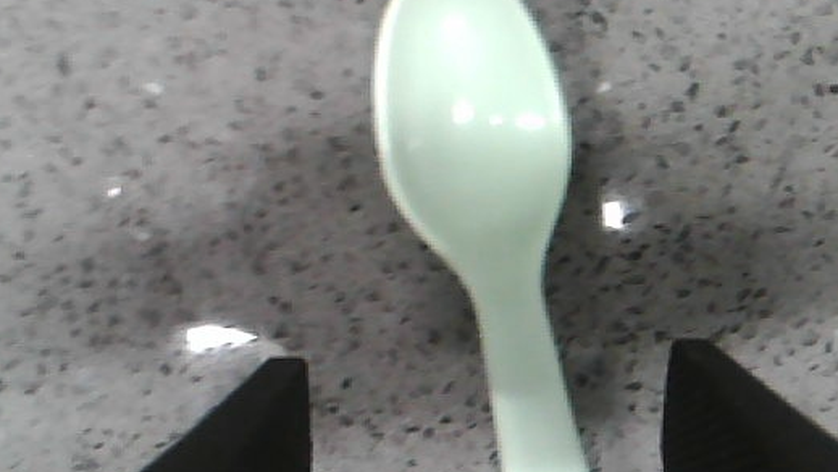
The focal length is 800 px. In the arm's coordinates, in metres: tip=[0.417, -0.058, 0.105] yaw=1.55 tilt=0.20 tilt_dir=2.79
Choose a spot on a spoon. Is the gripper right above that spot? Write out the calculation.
Spoon: at (472, 125)
Spot straight below the gripper: (474, 348)
Offset right in the picture ≈ -0.001 m
Offset up in the picture ≈ 0.040 m
Picture right, in the arm's axes = (cos(yaw), sin(yaw)) = (cos(1.55), sin(1.55)) = (0.021, 1.000)
Picture up, in the arm's axes = (-sin(yaw), cos(yaw)) = (-1.000, 0.021)
Move = offset right × picture right + offset up × picture up = -0.001 × (0.021, 1.000) + 0.040 × (-1.000, 0.021) = (-0.040, 0.000) m
New position = tip + move = (0.417, -0.058) + (-0.040, 0.000) = (0.377, -0.058) m
Distance to move = √((-0.040)² + 0.000²) = 0.040 m
Lined up (within 0.02 m)? 0.040 ≥ 0.02, so no
